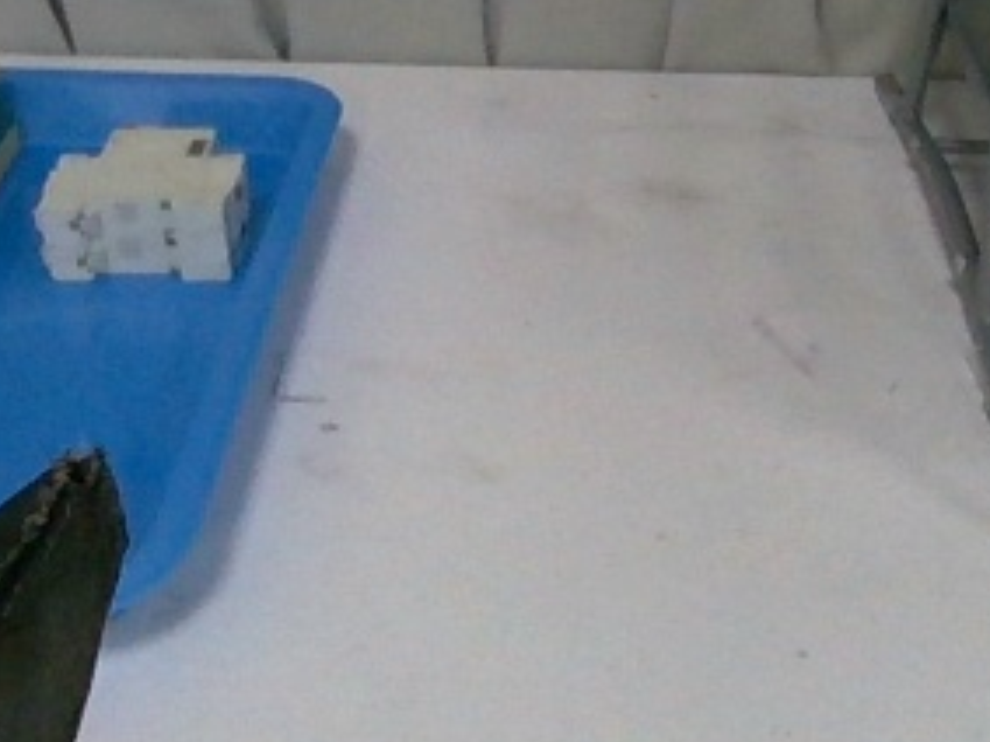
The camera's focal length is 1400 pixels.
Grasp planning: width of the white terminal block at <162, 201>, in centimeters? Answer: 8.1 cm.
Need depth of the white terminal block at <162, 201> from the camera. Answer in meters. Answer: 0.551 m.
